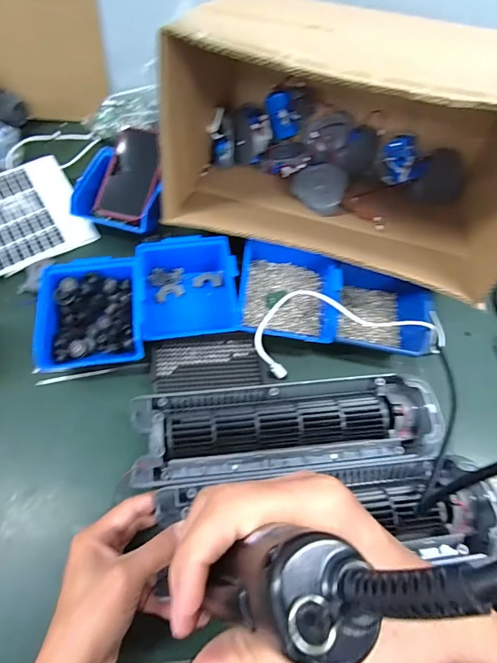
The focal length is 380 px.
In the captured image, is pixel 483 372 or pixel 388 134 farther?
pixel 388 134

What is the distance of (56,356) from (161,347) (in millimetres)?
122

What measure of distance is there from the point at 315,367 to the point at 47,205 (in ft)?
1.58

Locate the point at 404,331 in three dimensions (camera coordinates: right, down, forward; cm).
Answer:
(20.2, -0.2, 51.4)

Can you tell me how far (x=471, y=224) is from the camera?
0.58 m

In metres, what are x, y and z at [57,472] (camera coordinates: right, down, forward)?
(-0.207, 0.151, 0.400)

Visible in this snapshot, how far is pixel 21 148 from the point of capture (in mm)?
599

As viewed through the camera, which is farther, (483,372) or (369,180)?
(369,180)

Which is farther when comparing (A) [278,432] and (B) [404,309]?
(B) [404,309]

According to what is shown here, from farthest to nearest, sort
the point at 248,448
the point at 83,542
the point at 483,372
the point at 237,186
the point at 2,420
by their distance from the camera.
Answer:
the point at 237,186
the point at 483,372
the point at 2,420
the point at 248,448
the point at 83,542

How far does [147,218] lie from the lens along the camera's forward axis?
50.4 centimetres

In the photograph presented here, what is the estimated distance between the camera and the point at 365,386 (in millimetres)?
441

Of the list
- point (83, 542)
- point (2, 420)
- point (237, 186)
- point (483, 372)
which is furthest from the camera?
point (237, 186)

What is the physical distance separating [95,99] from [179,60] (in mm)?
391

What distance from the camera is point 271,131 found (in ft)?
1.99

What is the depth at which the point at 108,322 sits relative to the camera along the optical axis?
475 millimetres

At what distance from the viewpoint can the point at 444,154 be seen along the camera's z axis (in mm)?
594

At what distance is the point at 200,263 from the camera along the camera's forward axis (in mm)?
525

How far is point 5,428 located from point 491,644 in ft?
1.49

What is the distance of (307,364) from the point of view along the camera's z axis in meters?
0.50

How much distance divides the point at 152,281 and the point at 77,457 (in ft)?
0.78

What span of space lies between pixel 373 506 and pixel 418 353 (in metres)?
0.18

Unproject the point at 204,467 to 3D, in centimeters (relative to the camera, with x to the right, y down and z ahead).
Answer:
(-4.4, 12.9, 36.8)
